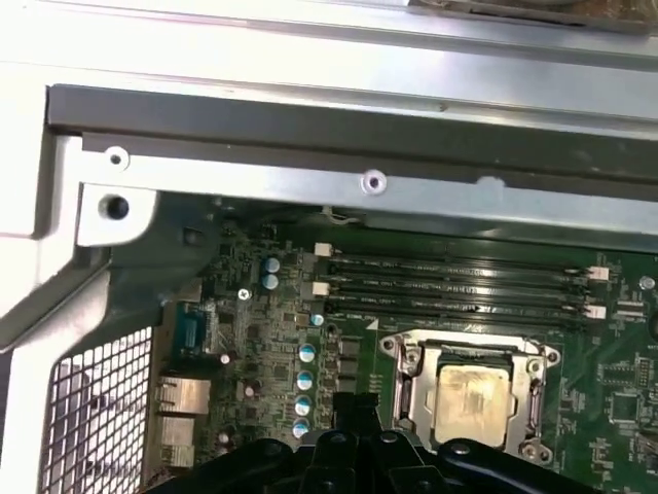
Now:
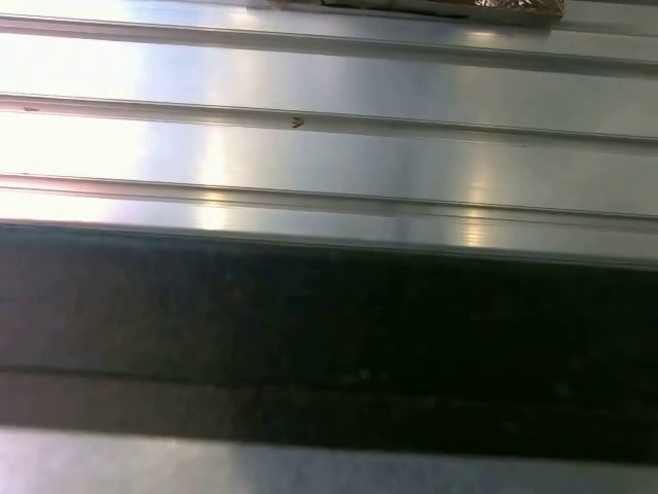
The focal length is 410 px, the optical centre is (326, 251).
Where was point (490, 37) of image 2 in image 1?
[599, 42]
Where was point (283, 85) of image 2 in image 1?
[438, 77]
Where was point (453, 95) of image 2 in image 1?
[569, 88]
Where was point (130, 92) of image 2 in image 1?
[319, 78]
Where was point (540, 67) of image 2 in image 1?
[637, 67]
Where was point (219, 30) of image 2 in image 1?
[389, 30]
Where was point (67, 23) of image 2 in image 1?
[270, 21]
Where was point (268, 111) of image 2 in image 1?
[426, 97]
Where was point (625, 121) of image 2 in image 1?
out of view
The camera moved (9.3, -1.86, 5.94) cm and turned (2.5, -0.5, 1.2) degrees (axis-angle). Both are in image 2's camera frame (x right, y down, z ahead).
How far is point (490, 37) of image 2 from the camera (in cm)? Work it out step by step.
In image 1: (599, 42)
Lens distortion: small
Corrected for the turn = (599, 42) rotated by (-2.5, 0.5, -1.2) degrees = (594, 57)
Shift in x = 594 - 490 = 104 px
Pixels from centre = 594 - 326 = 268 px
Depth = (focal length * move right - pixels from centre * move ahead) / shift = (410 * 9.3 - 268 * 5.94) / 104 = (3813 - 1591.92) / 104 = 2221.08 / 104 = 21.4 cm
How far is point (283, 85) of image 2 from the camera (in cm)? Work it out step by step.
In image 1: (438, 77)
Lens distortion: small
Corrected for the turn = (438, 77) rotated by (-2.5, 0.5, -1.2) degrees = (436, 95)
Shift in x = 436 - 283 = 153 px
Pixels from centre = 436 - 326 = 110 px
Depth = (focal length * move right - pixels from centre * move ahead) / shift = (410 * 9.3 - 110 * 5.94) / 153 = (3813 - 653.4) / 153 = 3159.6 / 153 = 20.7 cm
